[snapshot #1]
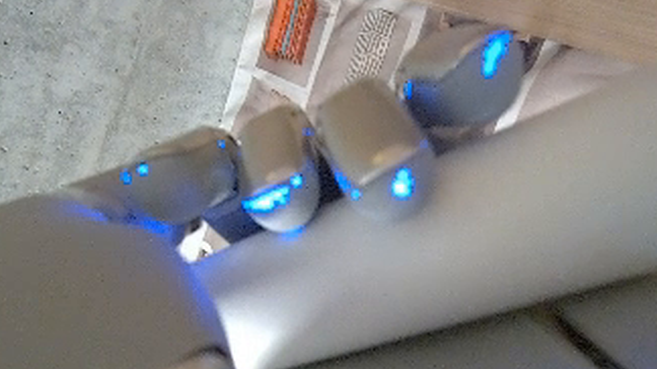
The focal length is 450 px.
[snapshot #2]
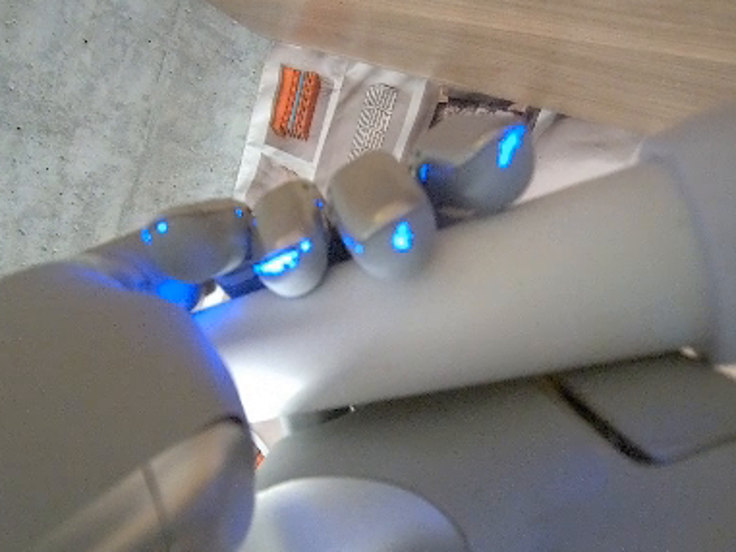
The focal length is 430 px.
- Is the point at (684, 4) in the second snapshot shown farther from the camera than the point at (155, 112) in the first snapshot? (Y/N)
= N
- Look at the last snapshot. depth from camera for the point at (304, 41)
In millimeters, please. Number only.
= 719
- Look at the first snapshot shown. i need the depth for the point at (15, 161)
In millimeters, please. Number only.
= 768
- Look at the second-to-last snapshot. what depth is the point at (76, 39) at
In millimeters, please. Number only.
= 763
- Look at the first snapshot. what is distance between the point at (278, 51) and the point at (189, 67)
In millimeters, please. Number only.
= 188
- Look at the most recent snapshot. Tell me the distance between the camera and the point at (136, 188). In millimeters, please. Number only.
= 809
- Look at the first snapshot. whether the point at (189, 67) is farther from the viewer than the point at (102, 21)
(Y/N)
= Y
